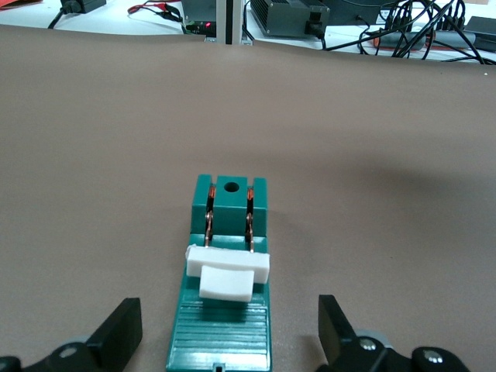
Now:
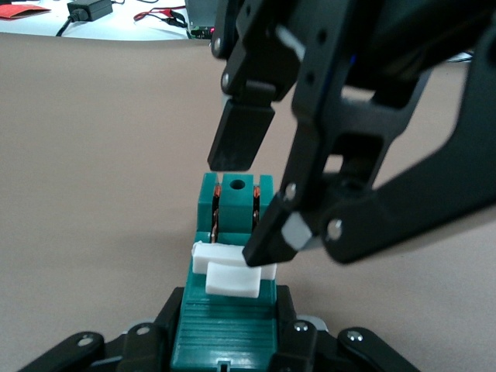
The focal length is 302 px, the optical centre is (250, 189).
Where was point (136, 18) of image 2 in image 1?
[130, 11]
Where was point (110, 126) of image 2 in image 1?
[103, 123]
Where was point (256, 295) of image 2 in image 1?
[249, 299]
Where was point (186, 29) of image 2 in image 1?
[181, 24]
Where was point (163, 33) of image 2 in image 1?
[158, 27]
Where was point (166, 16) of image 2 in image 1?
[160, 10]
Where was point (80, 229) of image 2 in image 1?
[73, 229]
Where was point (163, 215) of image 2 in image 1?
[156, 214]
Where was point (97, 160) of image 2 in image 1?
[90, 158]
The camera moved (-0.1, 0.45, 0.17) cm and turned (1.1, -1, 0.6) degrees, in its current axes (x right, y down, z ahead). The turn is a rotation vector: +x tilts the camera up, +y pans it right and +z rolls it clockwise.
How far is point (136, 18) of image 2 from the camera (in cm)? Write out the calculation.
Match in image 1: (130, 11)
Lens distortion: small
With the camera's turn undone = (130, 11) rotated by (-1.1, 1, -0.6) degrees = (136, 21)
Shift in y = 21 - 18 = 3 px, too small to triangulate
Depth by eye ~ 62.0 cm
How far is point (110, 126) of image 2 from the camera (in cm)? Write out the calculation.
Match in image 1: (103, 123)
Lens distortion: small
With the camera's turn undone = (103, 123) rotated by (-1.1, 1, -0.6) degrees = (109, 131)
Shift in y = 131 - 126 = 5 px, too small to triangulate
Depth by eye ~ 29.6 cm
